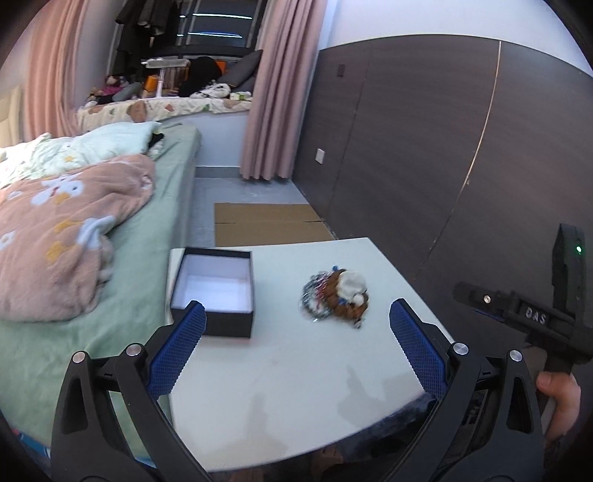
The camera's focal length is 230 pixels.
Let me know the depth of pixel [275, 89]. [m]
1.392
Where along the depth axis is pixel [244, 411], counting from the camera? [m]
0.197
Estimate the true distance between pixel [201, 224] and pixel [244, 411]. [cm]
116.8
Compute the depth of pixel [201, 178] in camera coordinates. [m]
1.734
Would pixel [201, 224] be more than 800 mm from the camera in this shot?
yes
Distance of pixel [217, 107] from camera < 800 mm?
no
